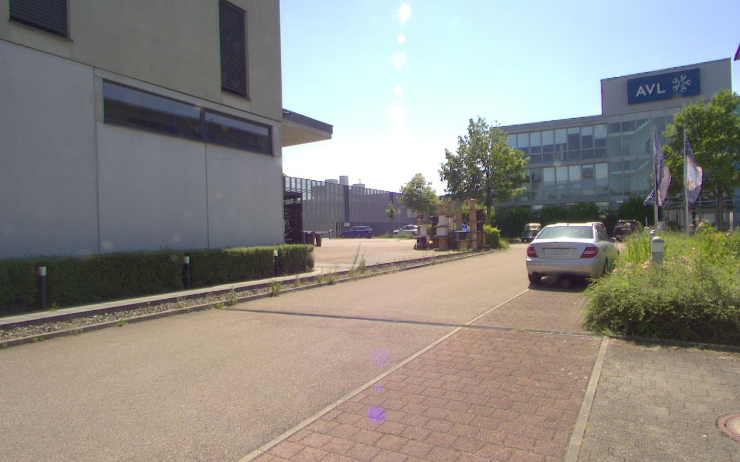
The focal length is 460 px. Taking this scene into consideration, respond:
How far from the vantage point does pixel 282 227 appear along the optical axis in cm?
1523

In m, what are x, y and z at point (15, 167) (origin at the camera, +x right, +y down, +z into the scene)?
(-6.75, -1.16, 9.02)

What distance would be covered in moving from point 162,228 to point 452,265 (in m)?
10.9

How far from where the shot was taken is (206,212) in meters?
12.7

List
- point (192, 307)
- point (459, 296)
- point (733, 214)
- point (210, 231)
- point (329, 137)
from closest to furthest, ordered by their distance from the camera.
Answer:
point (192, 307), point (459, 296), point (210, 231), point (329, 137), point (733, 214)

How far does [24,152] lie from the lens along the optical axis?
9159mm

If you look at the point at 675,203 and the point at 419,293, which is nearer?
the point at 419,293

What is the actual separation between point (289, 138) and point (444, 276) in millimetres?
7917

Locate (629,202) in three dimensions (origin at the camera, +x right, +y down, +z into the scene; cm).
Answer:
(2265, -236, 3943)

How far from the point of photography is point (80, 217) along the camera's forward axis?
998cm

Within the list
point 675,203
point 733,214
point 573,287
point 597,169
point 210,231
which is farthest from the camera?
point 597,169

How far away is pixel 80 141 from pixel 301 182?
62282mm

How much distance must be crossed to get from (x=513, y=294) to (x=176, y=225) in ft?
27.6

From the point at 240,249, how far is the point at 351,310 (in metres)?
4.87

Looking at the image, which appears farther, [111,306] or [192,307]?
[192,307]

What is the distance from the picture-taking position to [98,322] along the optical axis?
7695 millimetres

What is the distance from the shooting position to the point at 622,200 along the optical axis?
140 feet

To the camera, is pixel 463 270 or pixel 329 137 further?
pixel 329 137

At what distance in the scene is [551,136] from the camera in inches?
1798

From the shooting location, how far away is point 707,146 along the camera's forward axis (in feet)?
104

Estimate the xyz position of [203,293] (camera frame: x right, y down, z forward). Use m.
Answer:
(-3.53, 1.28, 9.89)

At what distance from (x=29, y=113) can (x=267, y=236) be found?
6838 mm

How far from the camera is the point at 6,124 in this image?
890 centimetres
